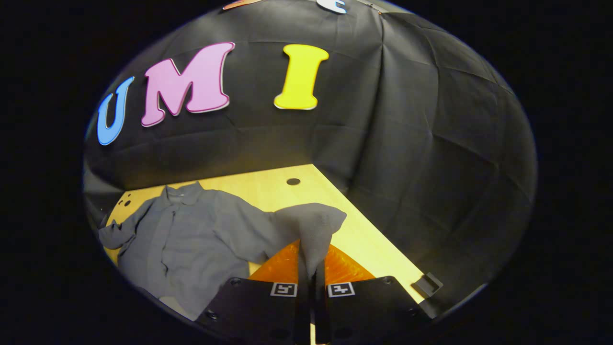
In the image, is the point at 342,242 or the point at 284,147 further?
the point at 284,147

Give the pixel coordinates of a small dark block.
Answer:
[428, 283]

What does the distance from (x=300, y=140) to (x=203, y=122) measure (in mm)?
402

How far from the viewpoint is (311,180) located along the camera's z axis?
605mm

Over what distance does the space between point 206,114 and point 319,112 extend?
434mm

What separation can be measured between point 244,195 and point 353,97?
2.078ft

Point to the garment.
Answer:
(191, 239)

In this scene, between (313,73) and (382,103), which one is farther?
(382,103)

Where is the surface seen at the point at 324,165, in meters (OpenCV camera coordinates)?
(0.085, -0.064, 0.755)

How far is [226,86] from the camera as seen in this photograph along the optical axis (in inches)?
14.08

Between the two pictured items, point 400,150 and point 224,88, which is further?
point 400,150

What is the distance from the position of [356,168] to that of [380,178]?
0.507 feet

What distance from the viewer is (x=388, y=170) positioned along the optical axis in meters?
0.62

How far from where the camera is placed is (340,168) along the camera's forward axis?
2.521ft

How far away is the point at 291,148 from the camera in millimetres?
650

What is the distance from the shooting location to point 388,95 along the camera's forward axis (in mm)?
537

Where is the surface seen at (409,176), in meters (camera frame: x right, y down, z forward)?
(0.429, 0.001, 0.546)

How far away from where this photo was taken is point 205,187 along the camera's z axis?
0.52 meters

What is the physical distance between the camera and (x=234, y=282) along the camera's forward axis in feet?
0.20
